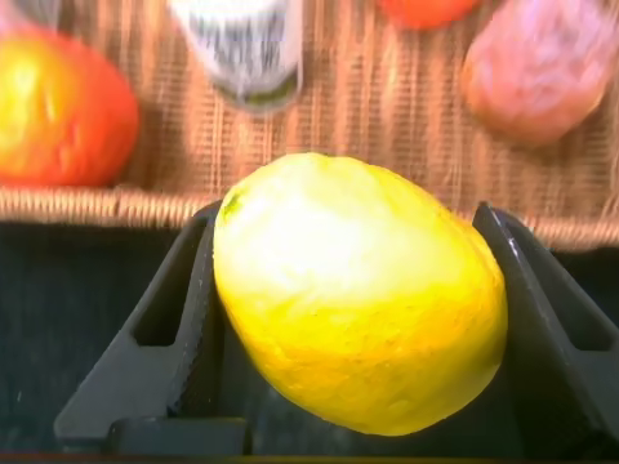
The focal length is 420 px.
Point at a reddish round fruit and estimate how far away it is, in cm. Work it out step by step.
Position in the image: (539, 65)
Opposite edges: (467, 52), (609, 81)
Apparent span = √((609 - 467)² + (81 - 52)²) = 145 px
Physical span ≈ 7.0 cm
Distance = focal length × physical span / apparent span = 420 × 7.0 / 145 = 20.3 cm
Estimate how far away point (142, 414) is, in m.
0.067
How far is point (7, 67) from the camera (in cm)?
17.0
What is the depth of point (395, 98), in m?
0.252
